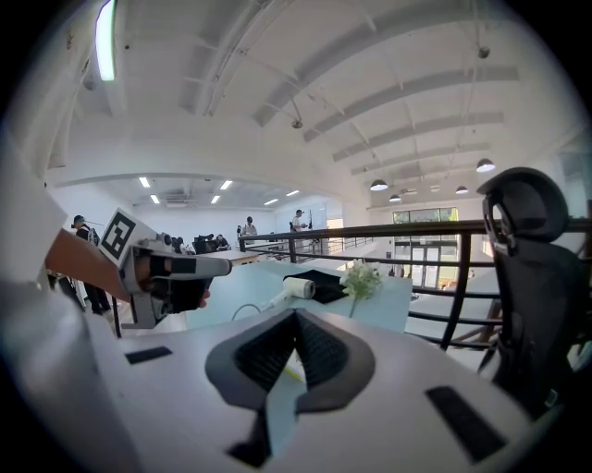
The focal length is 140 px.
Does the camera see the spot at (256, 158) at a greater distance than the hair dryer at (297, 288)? yes
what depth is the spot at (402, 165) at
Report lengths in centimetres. 436.7 cm
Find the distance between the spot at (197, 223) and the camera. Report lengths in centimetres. 525.2 cm
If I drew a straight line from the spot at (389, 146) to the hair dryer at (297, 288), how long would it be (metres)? 5.199 m
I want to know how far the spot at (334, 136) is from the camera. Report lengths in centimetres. 345.8 cm
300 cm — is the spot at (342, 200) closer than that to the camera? no
